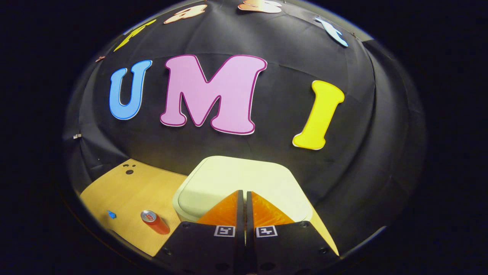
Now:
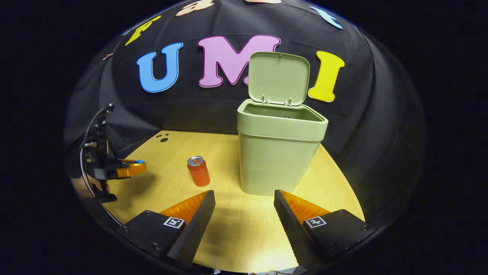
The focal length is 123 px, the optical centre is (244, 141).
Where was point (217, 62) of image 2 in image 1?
[181, 94]
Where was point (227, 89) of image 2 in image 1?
[191, 130]
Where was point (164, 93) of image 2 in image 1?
[127, 123]
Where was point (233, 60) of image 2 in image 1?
[201, 92]
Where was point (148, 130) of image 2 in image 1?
[117, 156]
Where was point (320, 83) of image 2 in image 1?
[310, 126]
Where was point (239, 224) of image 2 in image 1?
out of view
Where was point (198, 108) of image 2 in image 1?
[160, 147]
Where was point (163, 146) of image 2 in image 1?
[127, 179]
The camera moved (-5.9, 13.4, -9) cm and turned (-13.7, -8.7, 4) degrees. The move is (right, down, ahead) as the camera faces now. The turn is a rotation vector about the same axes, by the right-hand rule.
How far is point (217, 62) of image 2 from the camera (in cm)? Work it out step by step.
Match in image 1: (181, 94)
Lens distortion: too large to triangulate
Depth ≈ 41.5 cm
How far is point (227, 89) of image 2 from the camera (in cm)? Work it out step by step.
Match in image 1: (191, 130)
Lens distortion: too large to triangulate
Depth ≈ 50.7 cm
